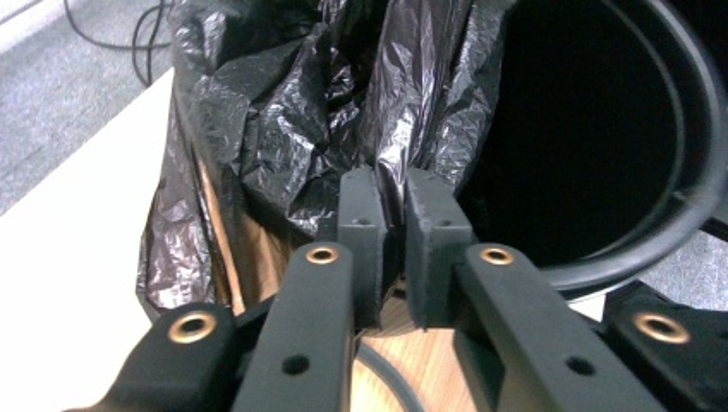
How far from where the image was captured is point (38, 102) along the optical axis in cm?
120.5

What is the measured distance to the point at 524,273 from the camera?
0.071m

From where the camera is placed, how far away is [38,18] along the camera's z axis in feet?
4.519

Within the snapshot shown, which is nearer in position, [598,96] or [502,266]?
[502,266]

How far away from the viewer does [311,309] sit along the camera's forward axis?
62 millimetres

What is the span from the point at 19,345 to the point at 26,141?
112.9 centimetres

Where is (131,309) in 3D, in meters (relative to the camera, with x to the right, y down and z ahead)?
(-0.220, 0.098, 0.350)

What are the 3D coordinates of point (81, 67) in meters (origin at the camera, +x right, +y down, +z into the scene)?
(-0.984, -0.482, 1.288)

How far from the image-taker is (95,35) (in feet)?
4.491

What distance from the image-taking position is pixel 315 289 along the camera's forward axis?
0.067m

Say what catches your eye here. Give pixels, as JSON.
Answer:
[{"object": "bag", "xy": [284, 129]}]

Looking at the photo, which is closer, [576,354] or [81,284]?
[576,354]

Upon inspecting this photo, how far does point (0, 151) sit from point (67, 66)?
14.86 inches

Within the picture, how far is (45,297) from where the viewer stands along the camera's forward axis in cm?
34.7

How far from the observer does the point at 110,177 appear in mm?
412

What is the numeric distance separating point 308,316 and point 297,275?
0.46 inches

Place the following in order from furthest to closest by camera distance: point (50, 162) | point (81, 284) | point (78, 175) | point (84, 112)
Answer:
1. point (84, 112)
2. point (50, 162)
3. point (78, 175)
4. point (81, 284)

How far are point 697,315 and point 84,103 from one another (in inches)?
61.17
